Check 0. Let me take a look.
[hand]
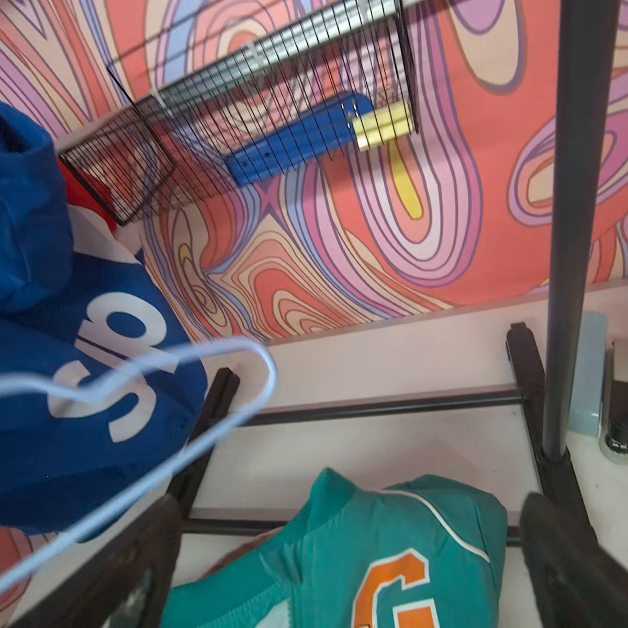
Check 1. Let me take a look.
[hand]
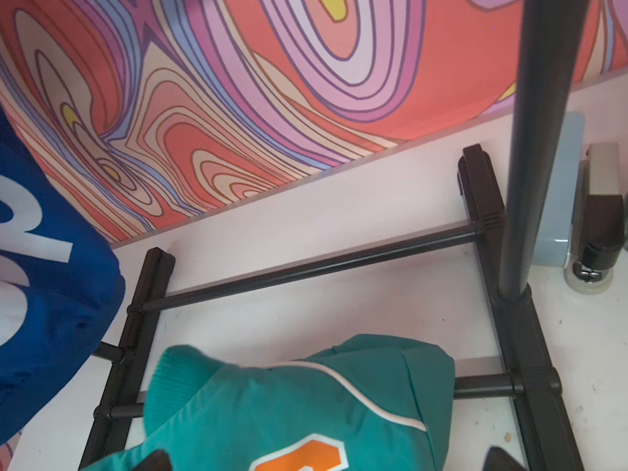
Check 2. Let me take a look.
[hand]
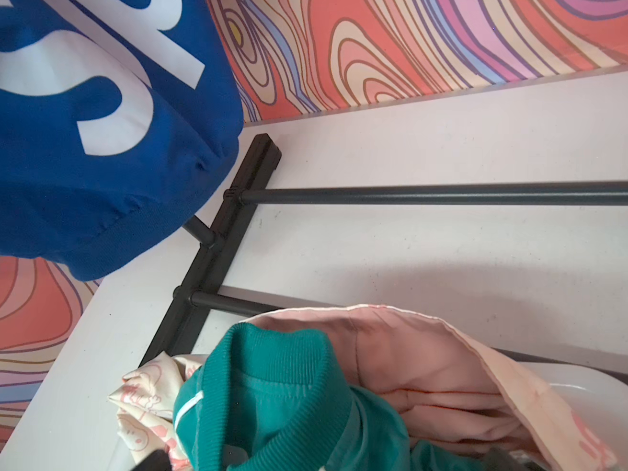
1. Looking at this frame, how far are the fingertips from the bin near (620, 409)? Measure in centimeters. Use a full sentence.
Measured from the fingertips, the bin near (620, 409) is 15.6 centimetres away.
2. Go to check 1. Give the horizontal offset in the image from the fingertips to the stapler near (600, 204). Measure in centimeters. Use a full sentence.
Lining my fingers up with the stapler near (600, 204) takes a sideways move of 25.0 centimetres right.
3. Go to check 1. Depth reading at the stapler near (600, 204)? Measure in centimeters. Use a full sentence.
Seen from the camera, the stapler near (600, 204) lies at a depth of 29.9 centimetres.
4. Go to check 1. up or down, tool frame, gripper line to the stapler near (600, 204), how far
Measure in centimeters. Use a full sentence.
The vertical component of the stapler near (600, 204)'s offset from the gripper axis, in the wrist image, is 1.5 centimetres up.
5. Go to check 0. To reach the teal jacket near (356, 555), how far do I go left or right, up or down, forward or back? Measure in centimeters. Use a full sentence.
Along the gripper's own axes, the teal jacket near (356, 555) is offset from the fingertips by 0.2 centimetres right, 16.9 centimetres down and 9.1 centimetres forward.
